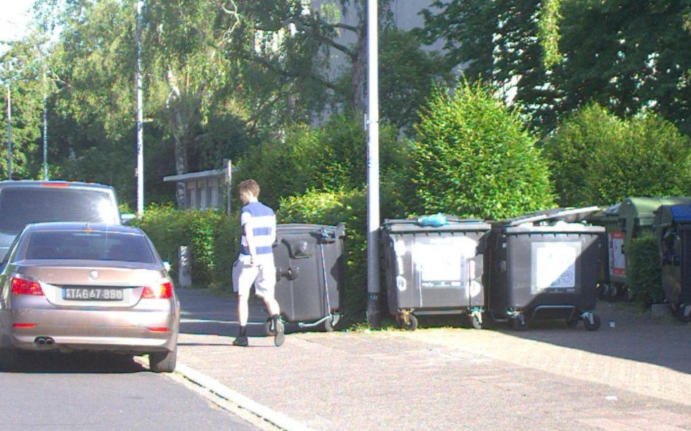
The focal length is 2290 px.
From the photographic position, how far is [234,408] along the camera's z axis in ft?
62.1

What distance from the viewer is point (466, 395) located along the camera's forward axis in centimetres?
1919

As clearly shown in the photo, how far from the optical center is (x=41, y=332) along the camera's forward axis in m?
21.6

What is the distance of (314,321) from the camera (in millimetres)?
27579

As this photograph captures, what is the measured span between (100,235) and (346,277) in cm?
547

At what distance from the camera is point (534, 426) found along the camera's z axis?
1643 cm

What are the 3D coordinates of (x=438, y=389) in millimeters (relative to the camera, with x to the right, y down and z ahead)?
(793, 1489, 19697)

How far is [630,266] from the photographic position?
3206 centimetres

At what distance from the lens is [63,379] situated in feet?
71.1

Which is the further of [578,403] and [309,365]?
[309,365]

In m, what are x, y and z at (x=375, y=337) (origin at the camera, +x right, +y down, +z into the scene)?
(0.35, 1.42, 26.95)

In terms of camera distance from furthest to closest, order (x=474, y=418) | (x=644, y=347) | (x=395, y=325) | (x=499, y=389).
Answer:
(x=395, y=325) → (x=644, y=347) → (x=499, y=389) → (x=474, y=418)

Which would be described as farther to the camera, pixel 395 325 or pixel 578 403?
pixel 395 325

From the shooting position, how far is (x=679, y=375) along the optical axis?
20543 millimetres

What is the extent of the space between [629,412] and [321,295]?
10.6 meters

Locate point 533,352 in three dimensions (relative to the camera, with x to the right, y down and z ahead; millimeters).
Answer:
(1958, 1418, 23875)

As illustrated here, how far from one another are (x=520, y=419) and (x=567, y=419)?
355 mm

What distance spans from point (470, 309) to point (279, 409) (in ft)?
28.1

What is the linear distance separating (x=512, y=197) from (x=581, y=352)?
14.5ft

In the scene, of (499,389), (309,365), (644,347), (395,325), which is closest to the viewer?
(499,389)

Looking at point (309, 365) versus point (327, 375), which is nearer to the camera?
point (327, 375)

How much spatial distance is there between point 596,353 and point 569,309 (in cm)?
339

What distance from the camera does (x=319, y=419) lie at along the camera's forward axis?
1764cm
